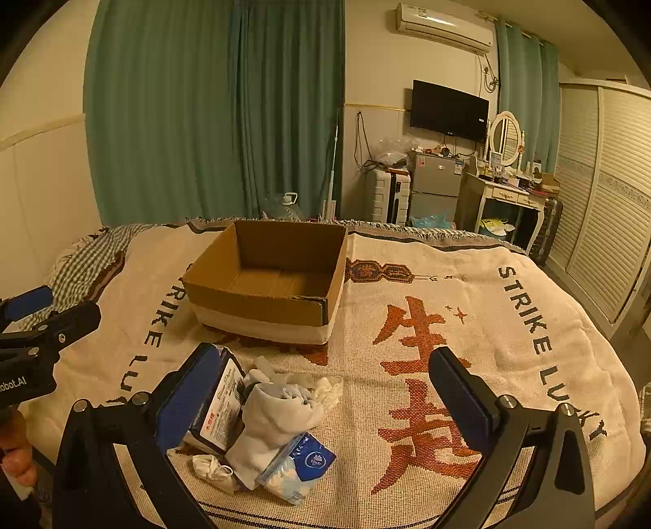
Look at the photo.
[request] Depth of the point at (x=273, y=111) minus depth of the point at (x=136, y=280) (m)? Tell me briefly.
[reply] 1.42 meters, approximately.
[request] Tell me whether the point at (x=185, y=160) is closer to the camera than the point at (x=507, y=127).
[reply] yes
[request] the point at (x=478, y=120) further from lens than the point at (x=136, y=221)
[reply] yes
